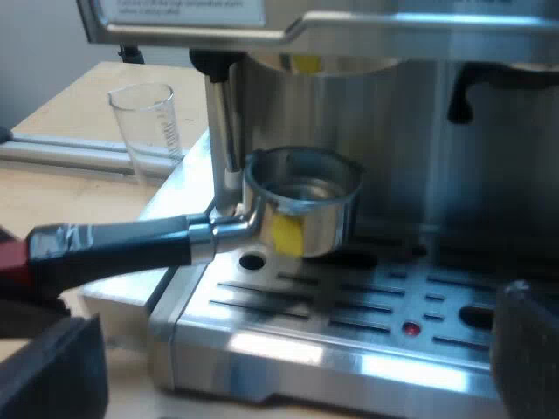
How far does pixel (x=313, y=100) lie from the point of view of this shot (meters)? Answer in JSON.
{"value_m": 0.343}
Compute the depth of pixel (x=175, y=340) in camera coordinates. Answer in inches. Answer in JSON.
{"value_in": 12.7}
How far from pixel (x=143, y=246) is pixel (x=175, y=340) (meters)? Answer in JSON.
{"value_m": 0.093}
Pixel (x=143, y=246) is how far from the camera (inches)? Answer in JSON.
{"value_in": 9.9}
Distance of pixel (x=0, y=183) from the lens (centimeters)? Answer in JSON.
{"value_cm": 56.0}
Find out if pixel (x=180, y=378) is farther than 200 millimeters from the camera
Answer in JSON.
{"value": true}
